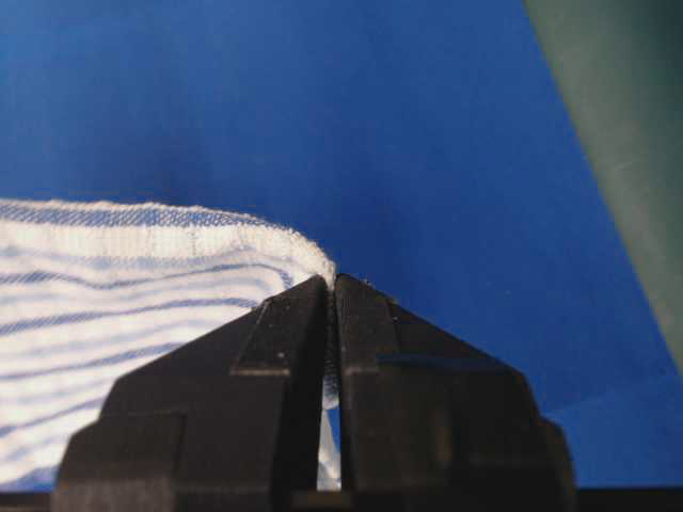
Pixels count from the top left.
Estimate the camera's range to the surface at (91,94).
A: 72.1 cm
B: 35.8 cm
B
Tell me the distance from the viewpoint to the surface at (667,358).
A: 17.1 cm
B: 33.1 cm
C: 8.8 cm
D: 4.6 cm
B
Estimate how far from the lens the surface at (330,91) is.
A: 149.3 cm
B: 74.5 cm
C: 37.2 cm
D: 18.6 cm
C
Work out how far the surface at (668,65) is from the camera's viewpoint.
A: 12.0 cm
B: 6.7 cm
C: 38.2 cm
D: 21.4 cm
C
Estimate how far from the lens the surface at (415,107) is.
A: 26.5 cm
B: 52.5 cm
C: 37.3 cm
D: 18.9 cm
C
Tell me how far into the scene the surface at (556,379) sits, measured from the camera.
A: 58.0 cm
B: 32.5 cm
C: 18.3 cm
B
The surface at (180,91) — depth?
A: 4.3 cm
B: 8.8 cm
C: 36.4 cm
D: 17.9 cm
C
